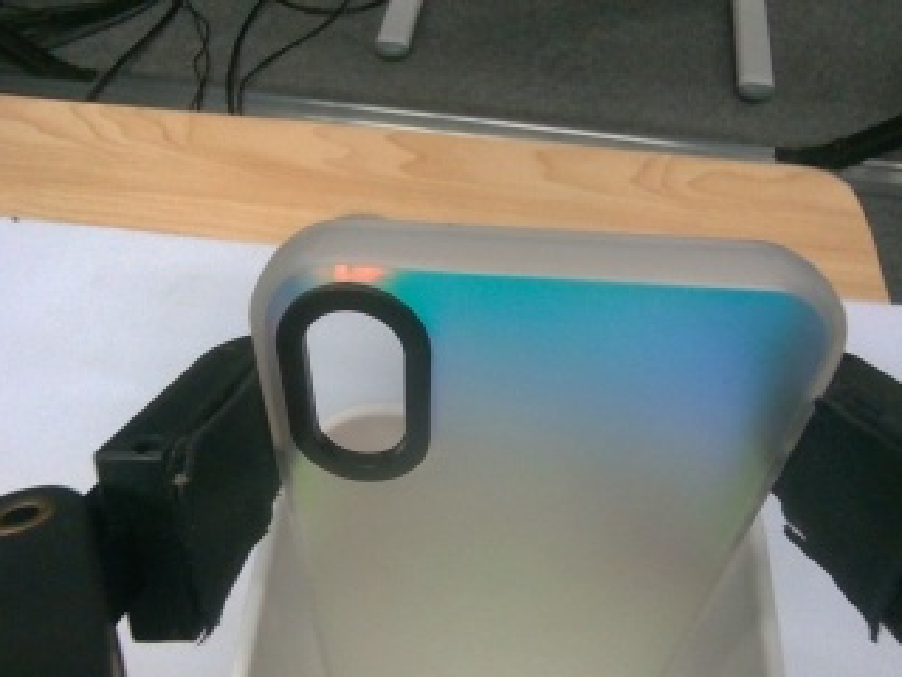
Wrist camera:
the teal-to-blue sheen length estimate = 0.044 m.
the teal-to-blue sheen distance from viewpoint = 0.069 m.
